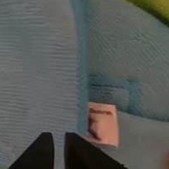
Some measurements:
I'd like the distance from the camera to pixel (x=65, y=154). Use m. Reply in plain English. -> Pixel (x=65, y=154) lies at roughly 0.097m from the camera.
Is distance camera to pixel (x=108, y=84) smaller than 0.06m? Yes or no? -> No
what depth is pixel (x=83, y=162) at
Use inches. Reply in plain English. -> Looking through the camera, pixel (x=83, y=162) is about 3.1in away.
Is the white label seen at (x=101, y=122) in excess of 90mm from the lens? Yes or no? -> Yes
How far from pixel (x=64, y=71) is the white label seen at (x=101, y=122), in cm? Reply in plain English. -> The white label seen at (x=101, y=122) and pixel (x=64, y=71) sit about 3.2cm from each other.
